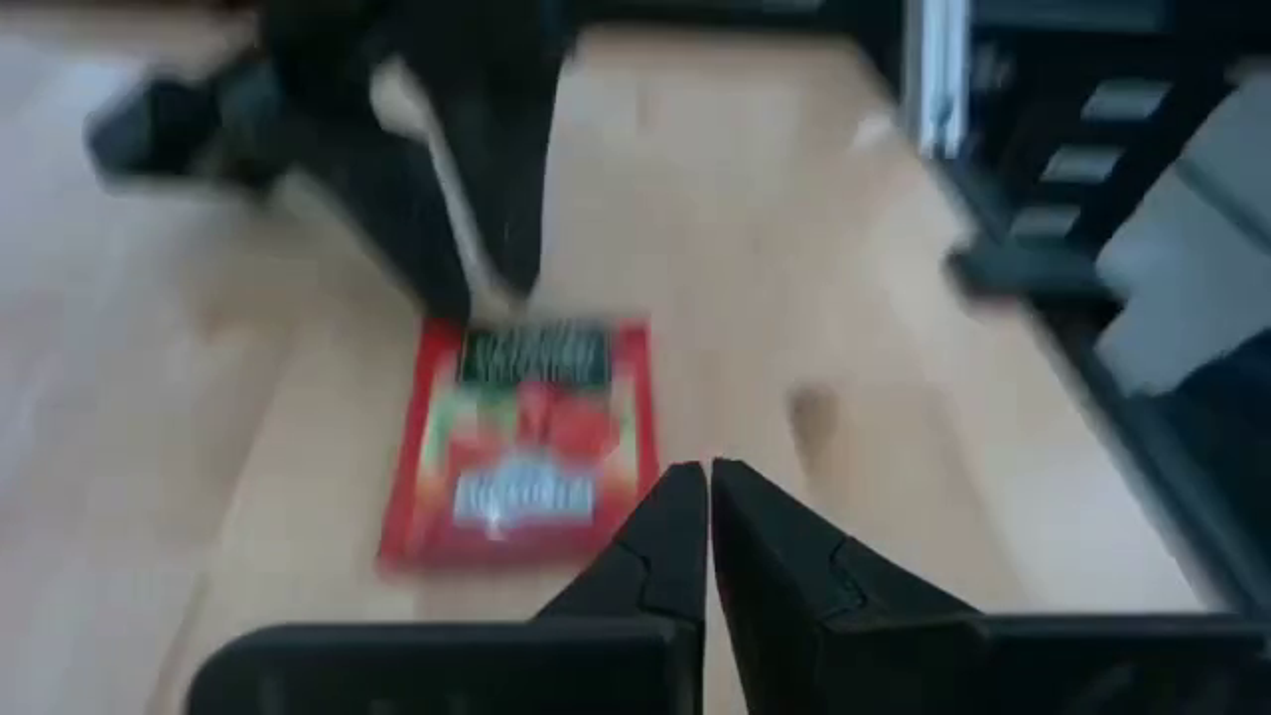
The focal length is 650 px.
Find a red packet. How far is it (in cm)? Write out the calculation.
Position in the image: (527, 465)
Edge pixels: (404, 444), (654, 444)
Span in the image = 654 - 404 = 250 px
Real span ≈ 6.3 cm
Distance from the camera = focal length * real span / span in the image = 650 * 6.3 / 250 = 16.4 cm
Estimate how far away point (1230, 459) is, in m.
0.177
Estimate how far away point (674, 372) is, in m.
0.185
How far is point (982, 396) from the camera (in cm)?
18.6
